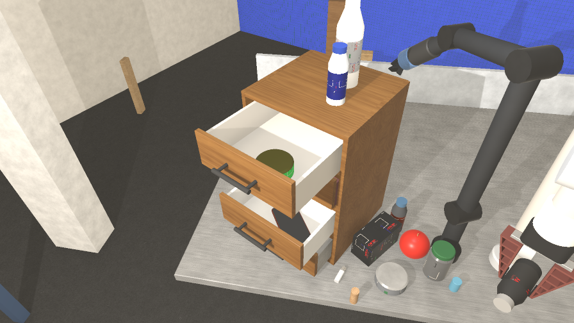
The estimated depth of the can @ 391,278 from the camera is 37.7 inches.
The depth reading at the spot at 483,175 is 32.2 inches.
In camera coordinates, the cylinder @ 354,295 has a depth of 36.0 inches.
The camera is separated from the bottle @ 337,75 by 30.2 inches.
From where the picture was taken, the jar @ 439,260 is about 36.6 inches away.
